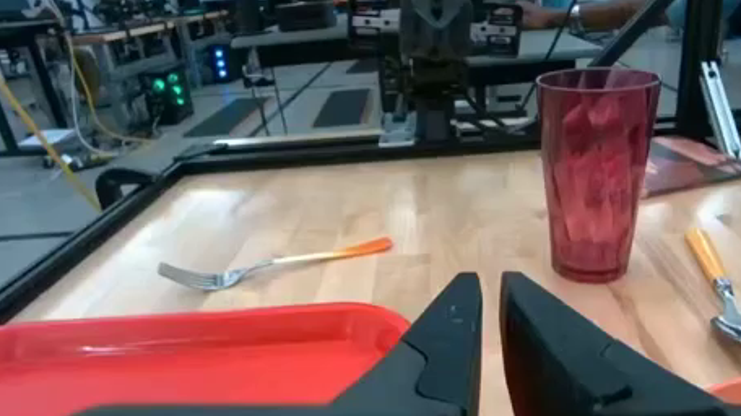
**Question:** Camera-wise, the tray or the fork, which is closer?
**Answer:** tray

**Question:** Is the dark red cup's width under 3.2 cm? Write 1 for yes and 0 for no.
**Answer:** 0

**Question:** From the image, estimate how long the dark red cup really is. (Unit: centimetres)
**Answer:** 17.4

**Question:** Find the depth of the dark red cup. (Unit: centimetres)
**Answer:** 36.8

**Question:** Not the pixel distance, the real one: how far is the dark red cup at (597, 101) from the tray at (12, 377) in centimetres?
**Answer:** 46.0

